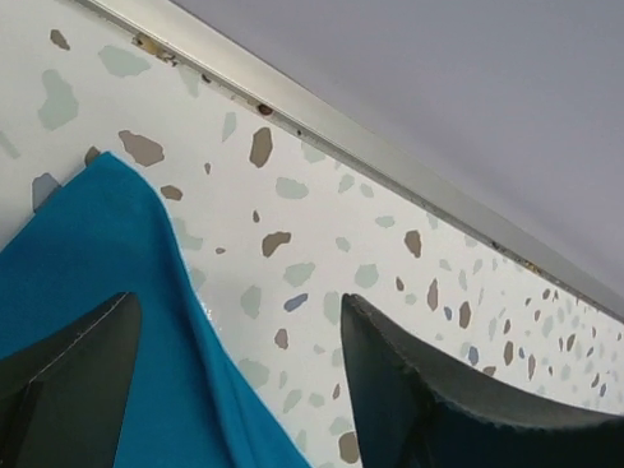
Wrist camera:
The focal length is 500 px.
For the fingers to line up with the teal cloth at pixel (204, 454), the hand should shift 19 mm left.
